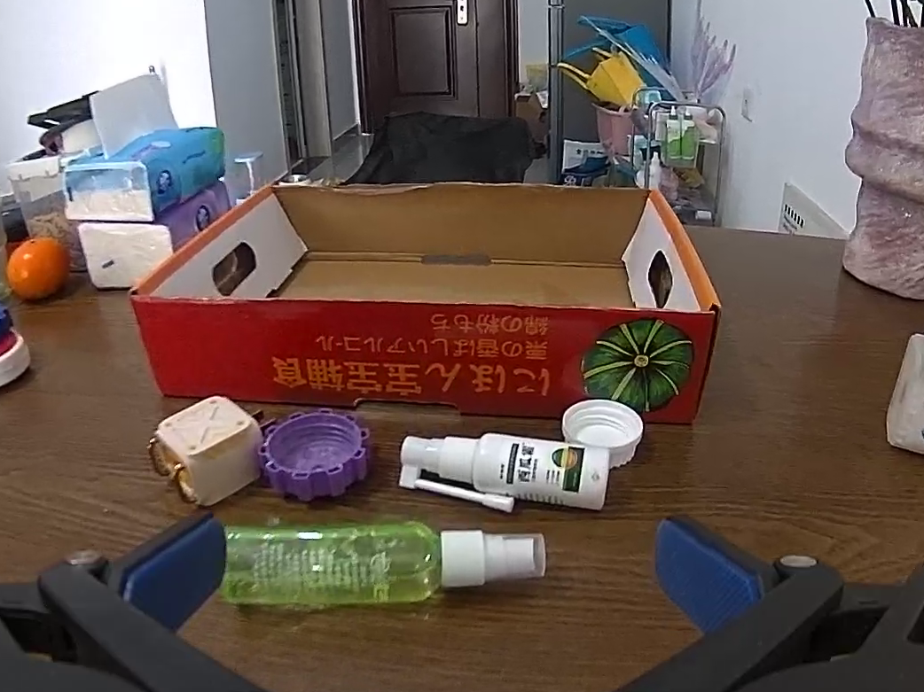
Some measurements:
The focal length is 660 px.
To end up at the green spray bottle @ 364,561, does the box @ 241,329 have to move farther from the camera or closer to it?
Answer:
Closer.
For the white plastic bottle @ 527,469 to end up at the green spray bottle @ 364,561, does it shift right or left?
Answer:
Left.
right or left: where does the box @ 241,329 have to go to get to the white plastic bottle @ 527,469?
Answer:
Right.
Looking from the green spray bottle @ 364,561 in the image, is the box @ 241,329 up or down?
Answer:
Up.
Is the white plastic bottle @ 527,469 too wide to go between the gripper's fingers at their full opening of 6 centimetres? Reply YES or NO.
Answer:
NO.
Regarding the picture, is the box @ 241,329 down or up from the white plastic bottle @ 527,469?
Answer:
Up.
